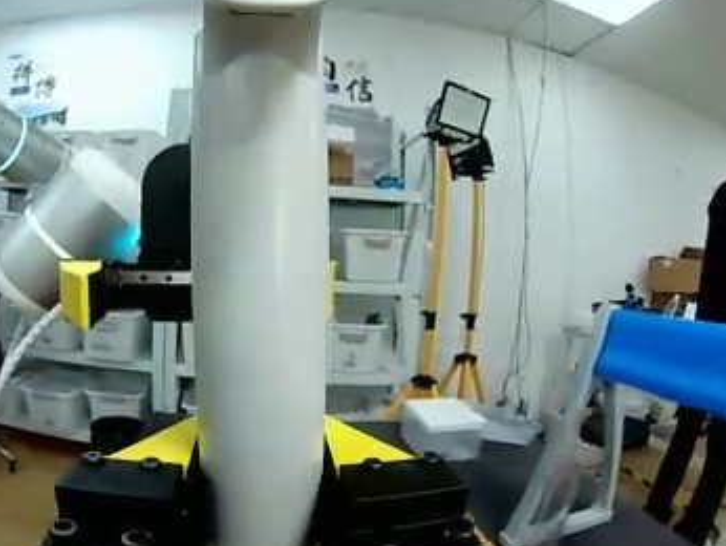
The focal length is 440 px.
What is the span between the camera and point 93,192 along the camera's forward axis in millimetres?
341

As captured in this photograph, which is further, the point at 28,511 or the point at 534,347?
the point at 534,347

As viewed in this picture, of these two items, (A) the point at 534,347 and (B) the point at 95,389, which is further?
(A) the point at 534,347

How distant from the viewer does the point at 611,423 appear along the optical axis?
433 millimetres

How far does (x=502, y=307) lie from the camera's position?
105.49 inches

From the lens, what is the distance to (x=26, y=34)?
6.601 ft

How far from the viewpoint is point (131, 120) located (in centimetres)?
219.7

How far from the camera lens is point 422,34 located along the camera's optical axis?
2.569m

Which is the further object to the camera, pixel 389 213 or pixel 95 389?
pixel 389 213

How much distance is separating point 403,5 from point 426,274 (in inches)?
66.61

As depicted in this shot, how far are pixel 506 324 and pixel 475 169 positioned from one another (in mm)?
1047

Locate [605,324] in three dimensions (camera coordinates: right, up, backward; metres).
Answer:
(0.257, -0.053, -0.412)

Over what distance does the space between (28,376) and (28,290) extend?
207.1 cm

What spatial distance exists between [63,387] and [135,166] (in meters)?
1.147

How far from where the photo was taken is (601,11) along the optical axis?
2.130 meters

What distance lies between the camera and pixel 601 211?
2898 millimetres

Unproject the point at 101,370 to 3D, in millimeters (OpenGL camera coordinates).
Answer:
(-1384, -548, -2048)
